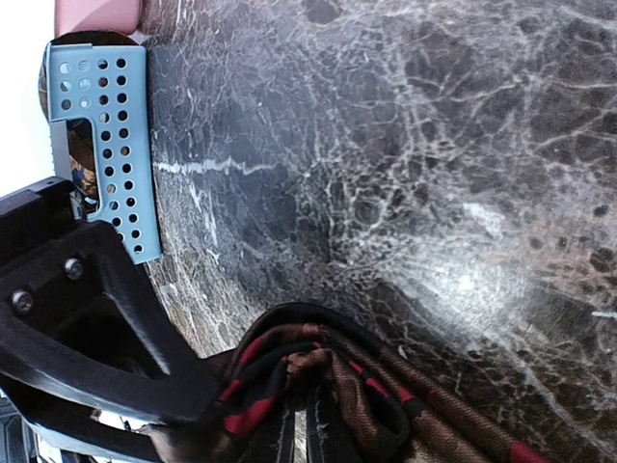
* **planar gripper move to the fabric seen at (x=303, y=349) (inches; count right and down as positive):** [0.0, -0.8]
* **required lateral move for the grey-blue perforated basket seen at (x=94, y=82):** left
* **viewer distance to the grey-blue perforated basket seen at (x=94, y=82) (inches):** 7.9
* **Camera frame vertical offset sign from the gripper axis for the grey-blue perforated basket seen at (x=94, y=82):** up
